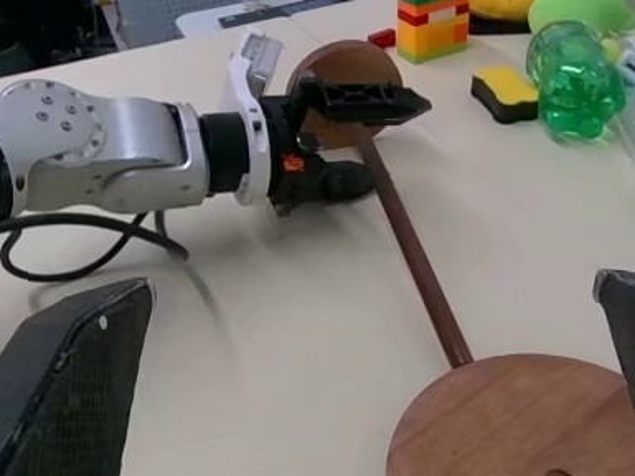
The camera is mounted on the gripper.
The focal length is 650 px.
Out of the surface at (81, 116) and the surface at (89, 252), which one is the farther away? surface at (89, 252)
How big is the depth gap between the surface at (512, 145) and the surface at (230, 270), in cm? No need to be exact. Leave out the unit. 10
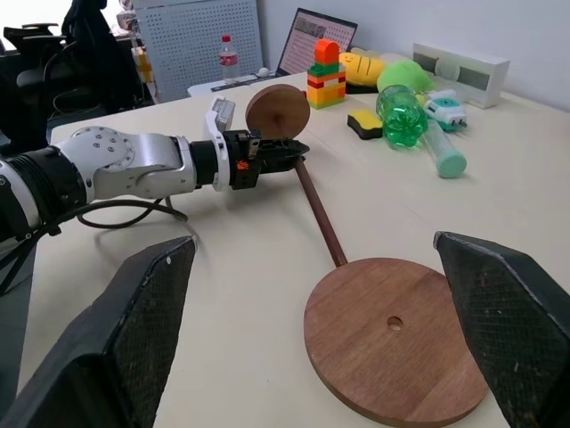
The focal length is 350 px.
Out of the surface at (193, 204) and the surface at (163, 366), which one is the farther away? surface at (193, 204)
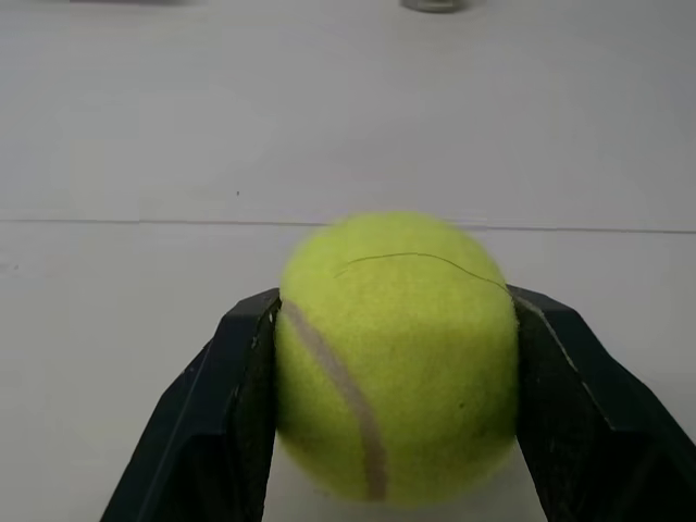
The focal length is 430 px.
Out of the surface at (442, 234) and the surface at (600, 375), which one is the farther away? surface at (442, 234)
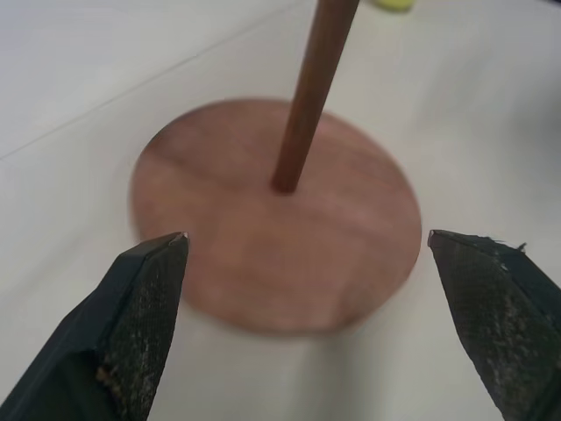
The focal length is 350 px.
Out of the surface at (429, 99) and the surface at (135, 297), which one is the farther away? surface at (429, 99)
